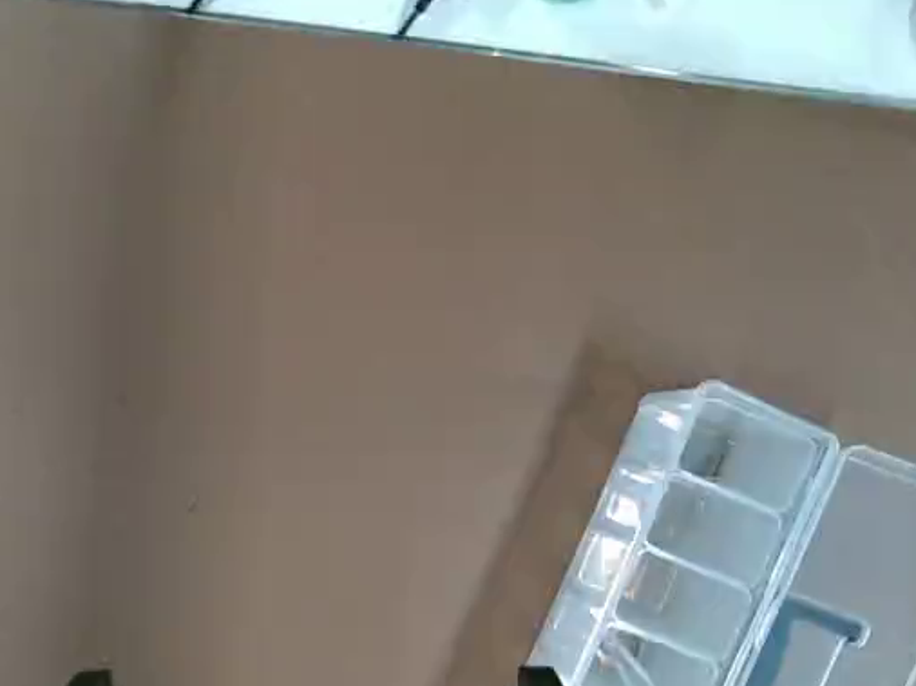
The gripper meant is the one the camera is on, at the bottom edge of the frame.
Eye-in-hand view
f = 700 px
the box near (712,571) distance along gripper axis = 34.3 centimetres
lateral correction for the box near (712,571) = right
